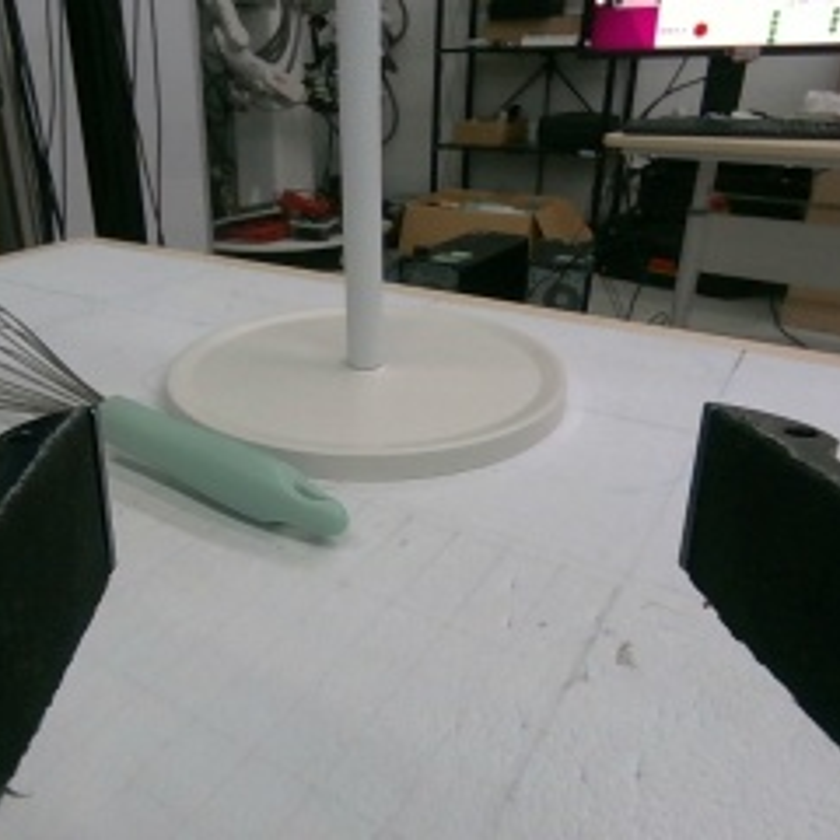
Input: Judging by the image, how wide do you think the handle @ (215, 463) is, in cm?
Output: 2.3
